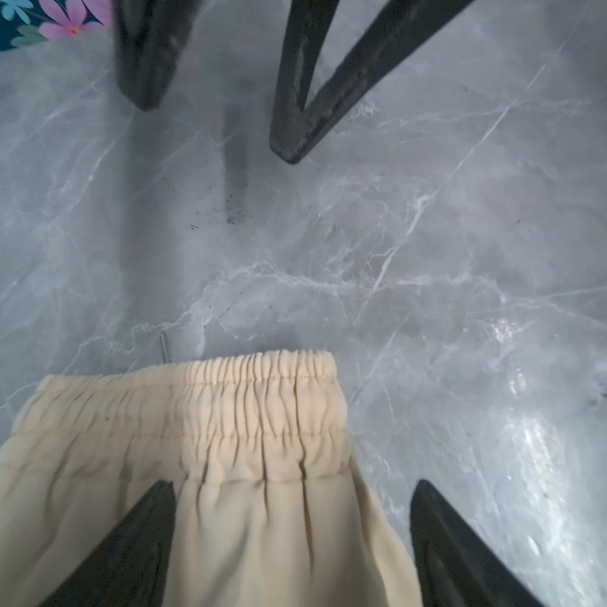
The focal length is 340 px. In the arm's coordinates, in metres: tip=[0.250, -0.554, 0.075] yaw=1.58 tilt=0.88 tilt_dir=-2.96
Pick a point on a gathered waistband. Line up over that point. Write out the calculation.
Gathered waistband: pixel (258, 378)
Spot straight below the gripper: (318, 488)
Offset right in the image ~ -0.023 m
Offset up in the image ~ 0.042 m
Image right, in the arm's axes = (cos(yaw), sin(yaw)) = (cos(1.58), sin(1.58)) = (-0.009, 1.000)
Image up, in the arm's axes = (-sin(yaw), cos(yaw)) = (-1.000, -0.009)
Move = offset right * image right + offset up * image up = -0.023 * (-0.009, 1.000) + 0.042 * (-1.000, -0.009) = (-0.042, -0.023) m
Goal = tip + move = (0.250, -0.554) + (-0.042, -0.023) = (0.208, -0.577) m
Distance to move = sqrt((-0.042)**2 + (-0.023)**2) = 0.048 m
Lined up before moving (within 0.02 m)? 0.048 >= 0.02, so no
